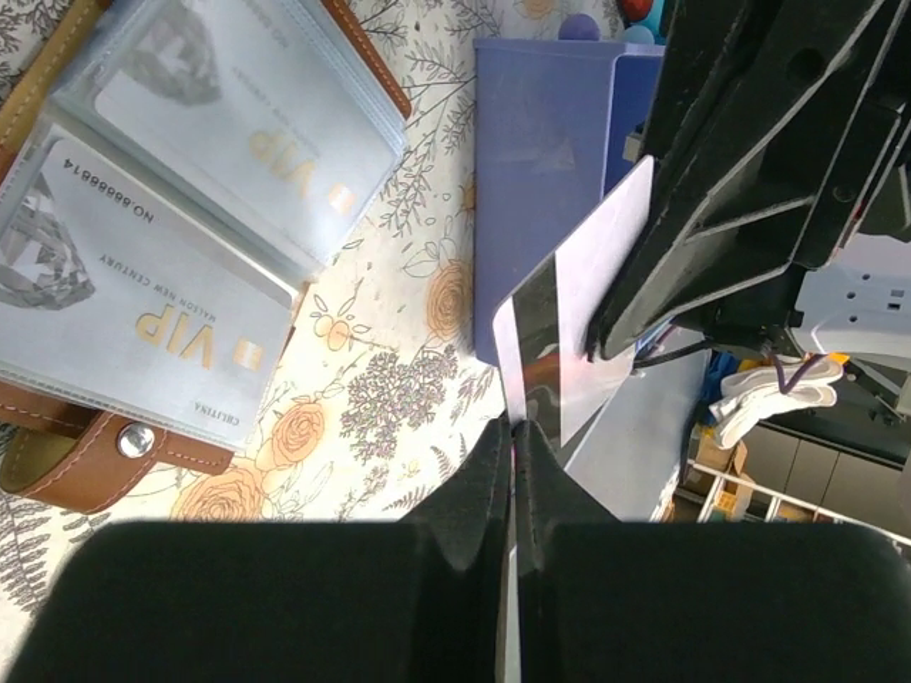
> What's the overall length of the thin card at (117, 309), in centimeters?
I'd guess 8.5cm.
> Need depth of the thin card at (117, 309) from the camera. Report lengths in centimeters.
About 15.9cm from the camera.
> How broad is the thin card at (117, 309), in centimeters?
Looks like 5.6cm.
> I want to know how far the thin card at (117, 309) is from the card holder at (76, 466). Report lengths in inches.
Somewhere around 1.6in.
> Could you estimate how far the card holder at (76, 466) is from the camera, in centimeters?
About 15.5cm from the camera.
